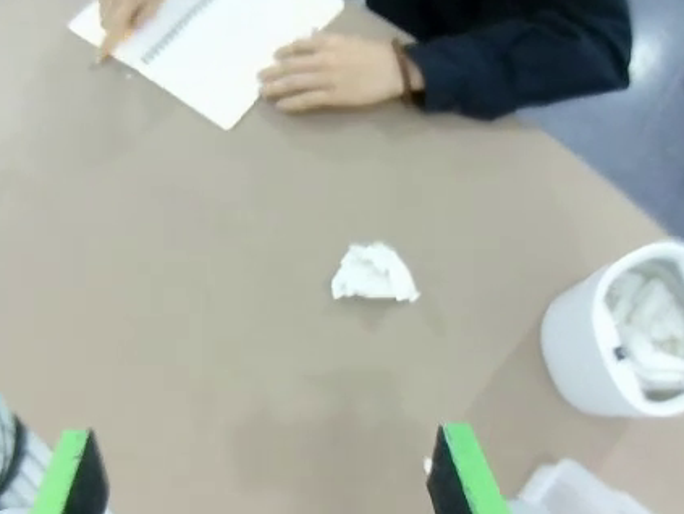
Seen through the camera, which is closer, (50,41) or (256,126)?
(256,126)

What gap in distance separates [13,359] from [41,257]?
4.51 inches

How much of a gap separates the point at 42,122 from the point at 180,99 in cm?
17.4

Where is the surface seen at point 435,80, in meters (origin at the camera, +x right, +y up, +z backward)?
(0.094, 0.178, -0.568)

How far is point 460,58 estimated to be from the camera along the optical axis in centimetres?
56.7

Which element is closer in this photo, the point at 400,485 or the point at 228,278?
the point at 400,485

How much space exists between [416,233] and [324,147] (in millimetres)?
131

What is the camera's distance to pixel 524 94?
0.58 m

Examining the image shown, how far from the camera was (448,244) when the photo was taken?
577 mm

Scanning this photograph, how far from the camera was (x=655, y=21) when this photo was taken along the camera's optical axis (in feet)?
5.59

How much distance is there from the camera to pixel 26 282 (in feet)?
1.89

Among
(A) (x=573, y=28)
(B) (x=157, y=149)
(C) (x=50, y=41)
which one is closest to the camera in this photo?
(A) (x=573, y=28)

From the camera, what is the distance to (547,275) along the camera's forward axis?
56.8 centimetres

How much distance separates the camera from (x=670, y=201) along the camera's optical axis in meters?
1.54

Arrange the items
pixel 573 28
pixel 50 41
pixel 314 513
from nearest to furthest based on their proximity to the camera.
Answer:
pixel 314 513 → pixel 573 28 → pixel 50 41

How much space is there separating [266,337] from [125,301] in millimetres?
151

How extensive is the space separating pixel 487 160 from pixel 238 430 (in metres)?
0.37

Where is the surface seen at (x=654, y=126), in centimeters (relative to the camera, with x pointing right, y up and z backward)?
(95.4, 41.1, -160.3)

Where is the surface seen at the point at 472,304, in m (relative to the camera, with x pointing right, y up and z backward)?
(0.127, -0.045, -0.561)

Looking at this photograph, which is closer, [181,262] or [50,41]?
[181,262]

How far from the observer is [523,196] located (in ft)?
1.93

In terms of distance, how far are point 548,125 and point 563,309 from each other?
124.2 cm

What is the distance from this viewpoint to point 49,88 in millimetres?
636
